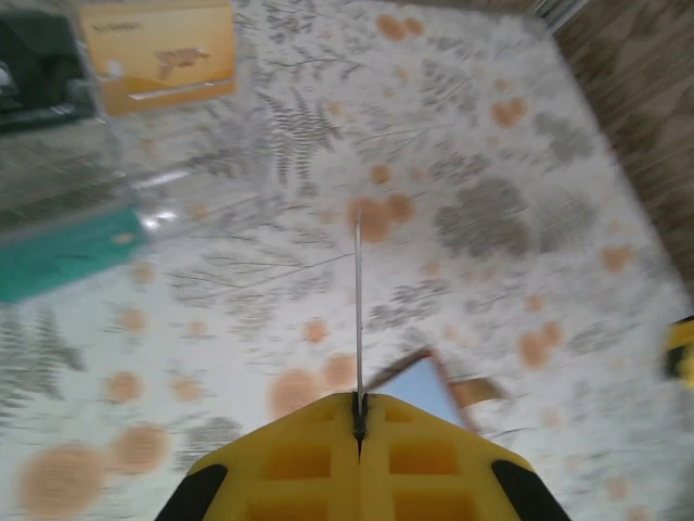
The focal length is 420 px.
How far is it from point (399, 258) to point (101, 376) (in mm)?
255

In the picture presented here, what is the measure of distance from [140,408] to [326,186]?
23.2 centimetres

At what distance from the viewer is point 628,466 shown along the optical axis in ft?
1.460

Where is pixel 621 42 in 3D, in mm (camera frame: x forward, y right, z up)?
(665, 431, 347)

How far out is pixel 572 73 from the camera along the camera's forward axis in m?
0.679

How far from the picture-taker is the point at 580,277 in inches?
20.23

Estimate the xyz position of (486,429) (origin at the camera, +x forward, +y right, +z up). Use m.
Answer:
(0.380, 0.123, -0.152)

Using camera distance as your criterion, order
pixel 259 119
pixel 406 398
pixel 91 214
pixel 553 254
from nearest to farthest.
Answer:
pixel 91 214
pixel 406 398
pixel 259 119
pixel 553 254

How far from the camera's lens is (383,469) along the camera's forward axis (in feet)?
0.205

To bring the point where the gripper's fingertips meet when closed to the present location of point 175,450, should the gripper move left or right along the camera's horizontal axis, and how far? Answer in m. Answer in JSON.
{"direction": "left", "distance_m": 0.114}

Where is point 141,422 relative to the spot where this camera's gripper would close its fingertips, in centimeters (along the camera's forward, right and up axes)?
(17.2, -13.4, -6.8)

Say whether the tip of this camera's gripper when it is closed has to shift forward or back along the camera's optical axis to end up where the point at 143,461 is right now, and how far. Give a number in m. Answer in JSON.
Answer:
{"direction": "forward", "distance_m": 0.165}

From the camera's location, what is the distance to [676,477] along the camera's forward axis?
1.553ft

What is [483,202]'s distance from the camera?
1.567 feet

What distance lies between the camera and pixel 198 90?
0.902 feet

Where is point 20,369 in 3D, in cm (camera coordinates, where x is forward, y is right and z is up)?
(24.7, -19.5, -6.4)

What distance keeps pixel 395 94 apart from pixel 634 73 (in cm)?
45.3

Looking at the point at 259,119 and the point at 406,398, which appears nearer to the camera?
the point at 406,398

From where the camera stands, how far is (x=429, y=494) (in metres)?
0.058

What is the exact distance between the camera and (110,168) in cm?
30.7

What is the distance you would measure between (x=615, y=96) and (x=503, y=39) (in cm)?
23.0

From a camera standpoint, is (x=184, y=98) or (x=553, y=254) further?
(x=553, y=254)

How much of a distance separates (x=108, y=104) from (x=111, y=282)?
115 mm

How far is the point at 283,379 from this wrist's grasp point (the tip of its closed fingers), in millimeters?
232

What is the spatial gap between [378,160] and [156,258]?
9.16 inches

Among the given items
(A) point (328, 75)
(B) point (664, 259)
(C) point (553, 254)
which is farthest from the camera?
(B) point (664, 259)

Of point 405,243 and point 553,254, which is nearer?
point 405,243
